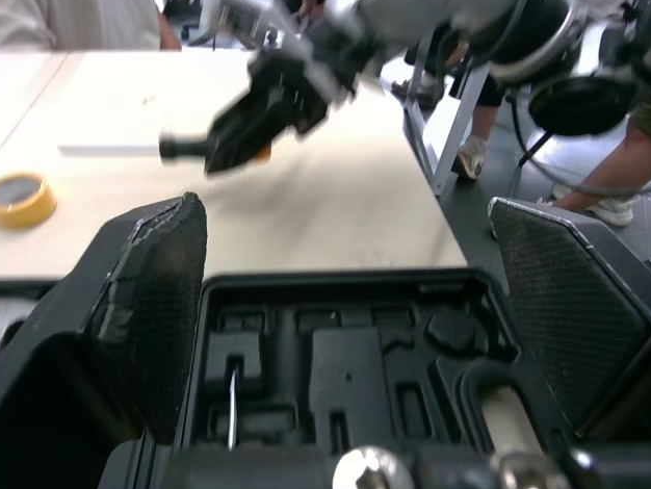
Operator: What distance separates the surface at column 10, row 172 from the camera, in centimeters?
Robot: Around 39.9 cm.
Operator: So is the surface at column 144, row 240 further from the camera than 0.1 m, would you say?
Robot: No
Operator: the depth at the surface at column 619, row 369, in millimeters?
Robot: 60 mm from the camera.
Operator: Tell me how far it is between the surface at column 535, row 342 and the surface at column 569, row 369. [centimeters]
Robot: It's about 1.2 cm.
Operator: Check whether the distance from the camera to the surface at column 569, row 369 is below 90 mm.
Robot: Yes
